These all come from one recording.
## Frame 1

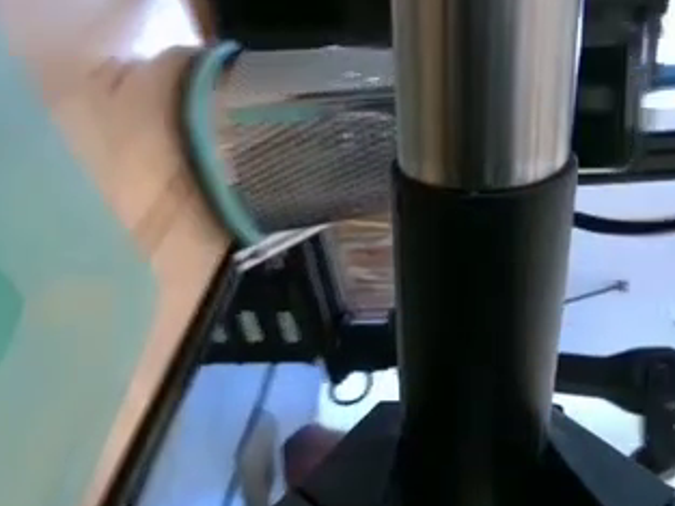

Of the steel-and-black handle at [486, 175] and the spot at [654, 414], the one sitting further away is the spot at [654, 414].
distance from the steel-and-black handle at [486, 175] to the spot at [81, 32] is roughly 41.4 centimeters
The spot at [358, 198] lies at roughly 56.9 centimeters from the camera.
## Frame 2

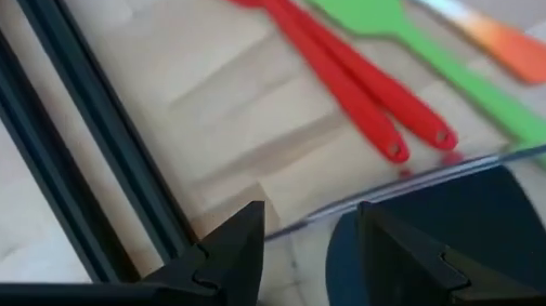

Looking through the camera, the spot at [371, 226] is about 9.0 centimeters away.
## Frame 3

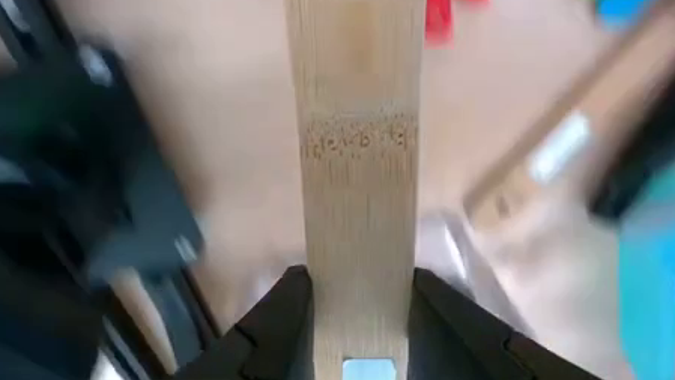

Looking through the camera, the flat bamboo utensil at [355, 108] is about 8.4 centimeters away.
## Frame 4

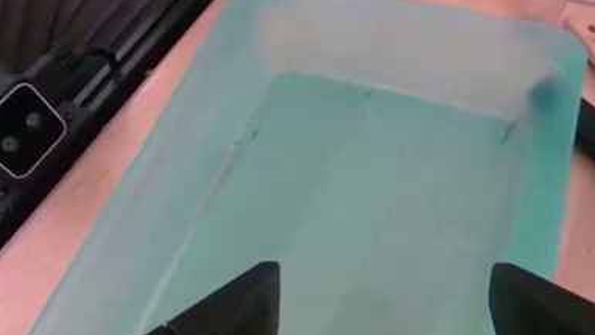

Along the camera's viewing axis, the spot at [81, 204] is 31.2 centimeters out.
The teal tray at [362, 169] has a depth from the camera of 29.8 centimeters.
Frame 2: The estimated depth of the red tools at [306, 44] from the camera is 21.1 centimeters.
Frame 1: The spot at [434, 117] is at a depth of 6.5 centimeters.
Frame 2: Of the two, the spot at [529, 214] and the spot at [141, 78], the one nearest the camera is the spot at [529, 214].
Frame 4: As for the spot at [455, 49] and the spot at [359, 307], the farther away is the spot at [455, 49].
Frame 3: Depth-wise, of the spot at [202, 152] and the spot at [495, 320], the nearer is the spot at [495, 320].
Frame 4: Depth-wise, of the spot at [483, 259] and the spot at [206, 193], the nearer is the spot at [483, 259].
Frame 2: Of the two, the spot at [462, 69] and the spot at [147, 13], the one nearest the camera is the spot at [462, 69].
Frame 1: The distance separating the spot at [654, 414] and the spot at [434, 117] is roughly 69.5 centimeters.
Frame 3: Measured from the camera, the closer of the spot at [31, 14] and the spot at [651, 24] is the spot at [31, 14].
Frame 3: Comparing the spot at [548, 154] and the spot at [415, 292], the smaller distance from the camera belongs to the spot at [415, 292].
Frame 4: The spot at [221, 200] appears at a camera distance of 29.8 centimeters.
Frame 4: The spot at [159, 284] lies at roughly 27.6 centimeters from the camera.
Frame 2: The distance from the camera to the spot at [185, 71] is 23.9 centimeters.
